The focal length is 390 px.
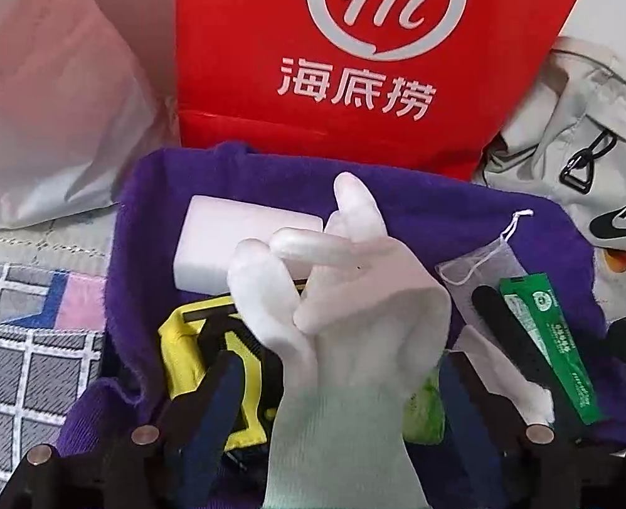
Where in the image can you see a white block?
(235, 238)

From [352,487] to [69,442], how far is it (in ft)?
0.402

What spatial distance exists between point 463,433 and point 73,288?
0.736 ft

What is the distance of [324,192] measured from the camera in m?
0.258

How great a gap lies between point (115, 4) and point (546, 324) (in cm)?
41.4

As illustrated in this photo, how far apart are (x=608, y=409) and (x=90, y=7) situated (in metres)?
0.422

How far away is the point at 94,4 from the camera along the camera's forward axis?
0.160 m

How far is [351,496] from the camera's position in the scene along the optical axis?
0.128 m

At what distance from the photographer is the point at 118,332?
0.534 ft

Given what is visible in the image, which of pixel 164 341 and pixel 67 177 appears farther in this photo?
pixel 67 177

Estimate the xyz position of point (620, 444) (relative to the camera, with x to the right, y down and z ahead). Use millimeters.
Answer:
(196, 124, 167)

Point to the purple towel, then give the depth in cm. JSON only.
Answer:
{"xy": [442, 213], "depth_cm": 28.2}

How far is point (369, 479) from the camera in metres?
0.132

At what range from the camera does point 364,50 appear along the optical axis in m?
0.197

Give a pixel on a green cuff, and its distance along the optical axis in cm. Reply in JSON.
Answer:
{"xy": [348, 364], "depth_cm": 15.3}

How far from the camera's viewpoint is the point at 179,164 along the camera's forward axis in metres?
0.229

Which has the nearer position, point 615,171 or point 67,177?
point 67,177

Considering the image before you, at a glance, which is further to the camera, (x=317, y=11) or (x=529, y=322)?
(x=529, y=322)

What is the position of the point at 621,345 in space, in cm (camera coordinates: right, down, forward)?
(14.0, 4.1, 13.1)

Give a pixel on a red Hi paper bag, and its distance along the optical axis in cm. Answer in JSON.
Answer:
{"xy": [379, 12], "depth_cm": 17.6}

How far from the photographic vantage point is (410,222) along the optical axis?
28.0 centimetres

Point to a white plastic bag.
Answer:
(3, 44)
